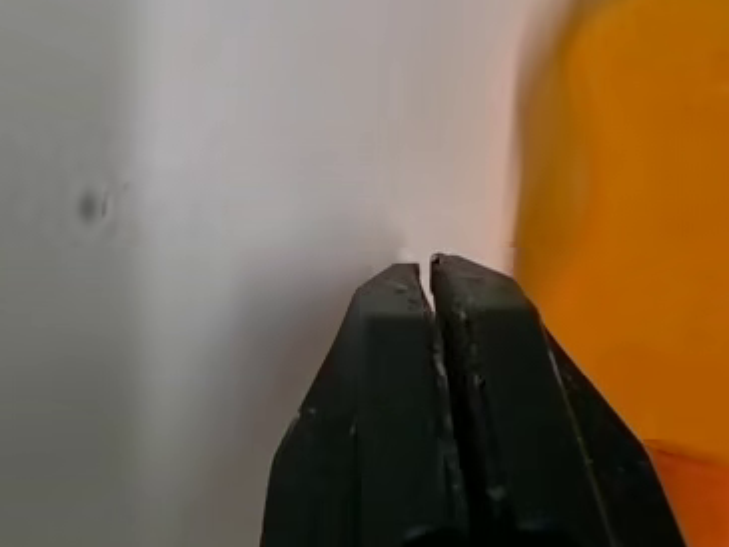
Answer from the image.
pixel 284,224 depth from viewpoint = 10 cm.
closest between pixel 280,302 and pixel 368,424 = Pixel 368,424.
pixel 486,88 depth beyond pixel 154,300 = 3 cm.
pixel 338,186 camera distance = 10 cm.
